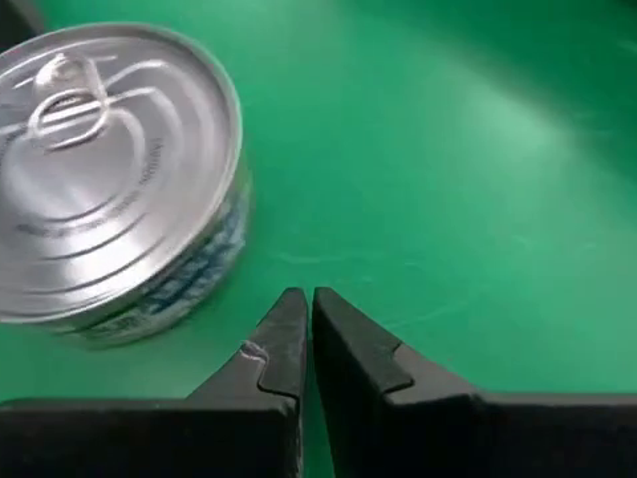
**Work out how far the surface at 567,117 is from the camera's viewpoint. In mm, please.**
roughly 143 millimeters

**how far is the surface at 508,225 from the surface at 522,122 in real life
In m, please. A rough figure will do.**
roughly 0.04 meters

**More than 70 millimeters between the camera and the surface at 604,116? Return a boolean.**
true

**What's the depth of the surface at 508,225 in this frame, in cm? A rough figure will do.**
roughly 13 centimeters

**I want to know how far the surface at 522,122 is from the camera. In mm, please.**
roughly 143 millimeters

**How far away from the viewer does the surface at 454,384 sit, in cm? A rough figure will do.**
roughly 6 centimeters

